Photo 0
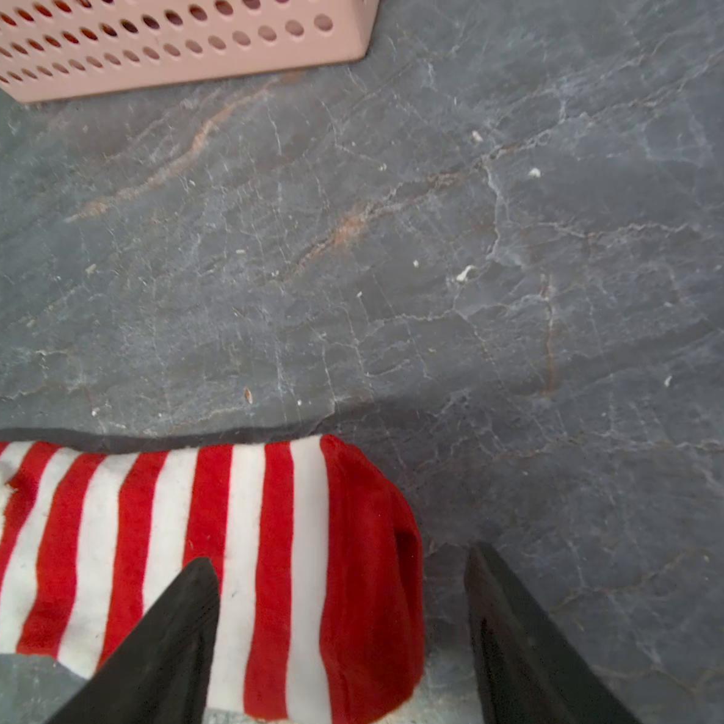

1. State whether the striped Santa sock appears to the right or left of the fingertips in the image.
left
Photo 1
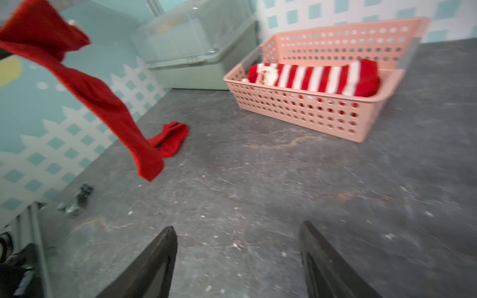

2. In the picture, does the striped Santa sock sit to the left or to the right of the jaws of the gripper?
right
